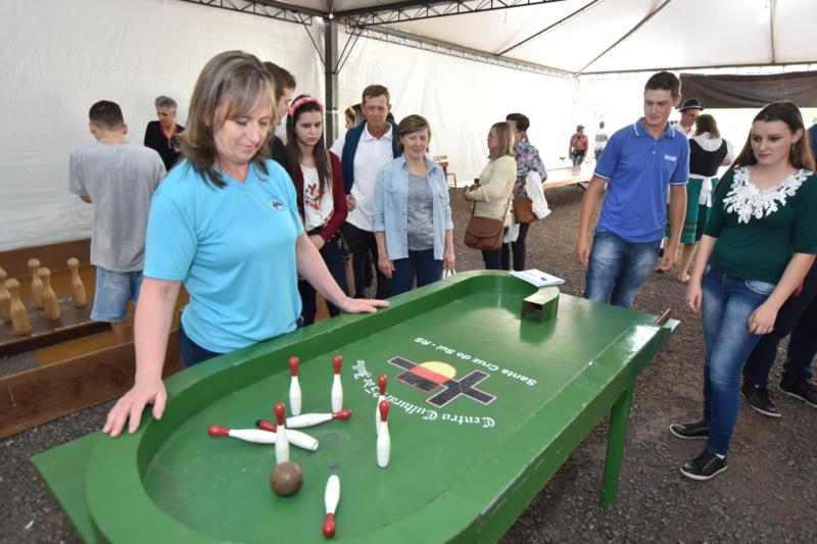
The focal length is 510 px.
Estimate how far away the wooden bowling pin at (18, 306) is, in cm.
327.5
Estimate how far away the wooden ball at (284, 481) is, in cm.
113.0
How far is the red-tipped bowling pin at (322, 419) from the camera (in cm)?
140.3
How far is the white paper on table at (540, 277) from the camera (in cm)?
251.6
